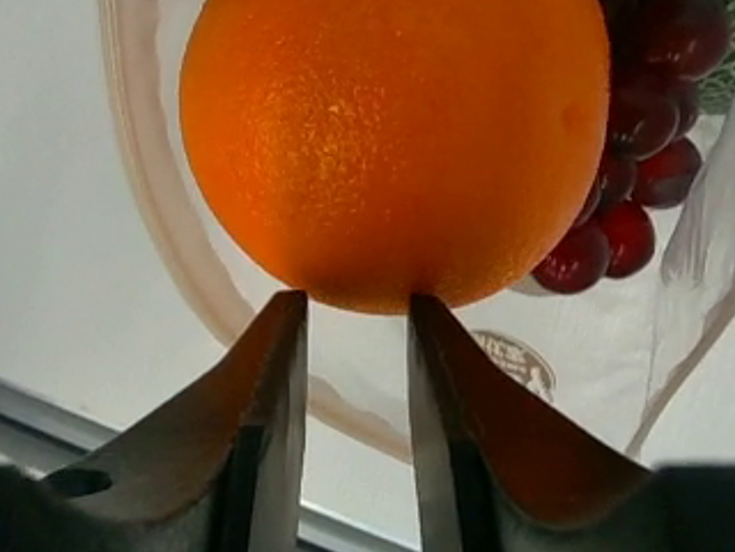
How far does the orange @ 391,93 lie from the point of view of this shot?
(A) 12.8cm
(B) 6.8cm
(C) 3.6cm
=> (A) 12.8cm
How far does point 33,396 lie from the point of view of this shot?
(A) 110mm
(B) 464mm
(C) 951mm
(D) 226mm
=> (B) 464mm
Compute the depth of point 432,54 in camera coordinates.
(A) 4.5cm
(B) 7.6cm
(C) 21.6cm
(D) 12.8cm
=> (D) 12.8cm
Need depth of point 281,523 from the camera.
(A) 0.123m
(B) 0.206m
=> (A) 0.123m
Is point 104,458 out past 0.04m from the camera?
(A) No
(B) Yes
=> (B) Yes
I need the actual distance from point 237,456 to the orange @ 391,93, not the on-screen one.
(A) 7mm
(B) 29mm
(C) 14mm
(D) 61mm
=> (D) 61mm
